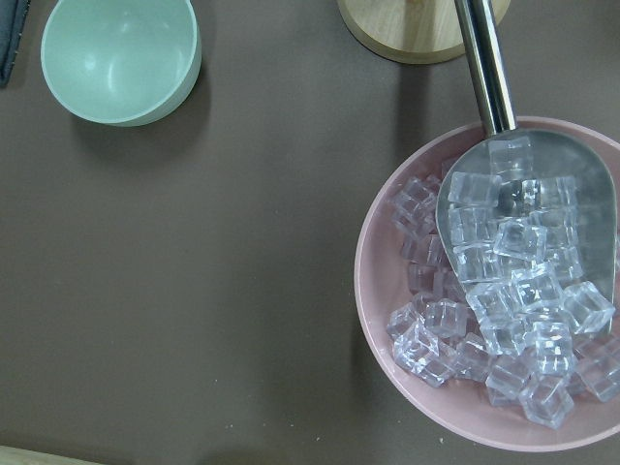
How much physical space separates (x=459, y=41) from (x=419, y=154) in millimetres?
154

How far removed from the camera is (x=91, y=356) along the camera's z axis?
0.399 m

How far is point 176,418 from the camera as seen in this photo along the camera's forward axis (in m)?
0.384

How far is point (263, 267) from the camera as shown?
15.23 inches

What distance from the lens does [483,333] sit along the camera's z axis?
0.283 m

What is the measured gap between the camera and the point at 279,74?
0.401m

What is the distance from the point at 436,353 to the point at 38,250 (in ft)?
1.186

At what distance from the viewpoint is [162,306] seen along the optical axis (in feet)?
1.295

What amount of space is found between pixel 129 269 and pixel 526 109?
0.368 meters

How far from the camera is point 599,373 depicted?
0.278 metres

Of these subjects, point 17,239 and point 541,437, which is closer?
point 541,437

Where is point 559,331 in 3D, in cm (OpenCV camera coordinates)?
(15.1, 6.1, 27.2)

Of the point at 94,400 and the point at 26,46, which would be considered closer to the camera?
the point at 94,400

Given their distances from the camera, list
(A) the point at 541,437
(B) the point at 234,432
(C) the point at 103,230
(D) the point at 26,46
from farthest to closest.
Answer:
(D) the point at 26,46
(C) the point at 103,230
(B) the point at 234,432
(A) the point at 541,437

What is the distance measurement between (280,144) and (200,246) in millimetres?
114

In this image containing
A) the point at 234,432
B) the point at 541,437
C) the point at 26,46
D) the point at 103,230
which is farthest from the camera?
the point at 26,46

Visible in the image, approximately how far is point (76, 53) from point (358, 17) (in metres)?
0.248

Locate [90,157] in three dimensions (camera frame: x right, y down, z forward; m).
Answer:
(-0.205, -0.069, 0.417)

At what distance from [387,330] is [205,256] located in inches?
6.80

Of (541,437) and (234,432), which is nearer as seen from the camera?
(541,437)

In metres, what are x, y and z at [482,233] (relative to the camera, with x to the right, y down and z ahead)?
(0.108, 0.002, 0.282)

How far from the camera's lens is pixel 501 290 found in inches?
10.85

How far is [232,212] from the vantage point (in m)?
0.395
